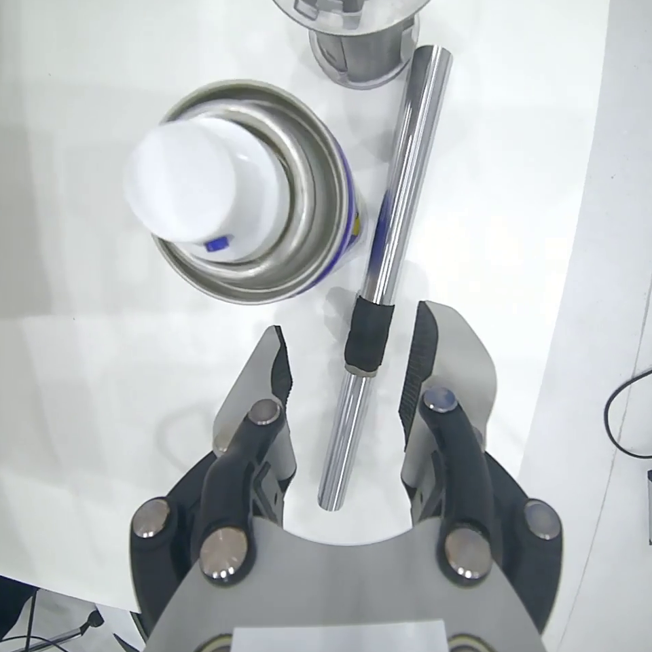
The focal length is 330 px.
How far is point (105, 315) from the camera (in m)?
0.186
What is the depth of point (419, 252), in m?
0.161
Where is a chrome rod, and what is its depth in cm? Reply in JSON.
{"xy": [400, 179], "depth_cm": 13.6}
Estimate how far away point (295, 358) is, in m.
0.183
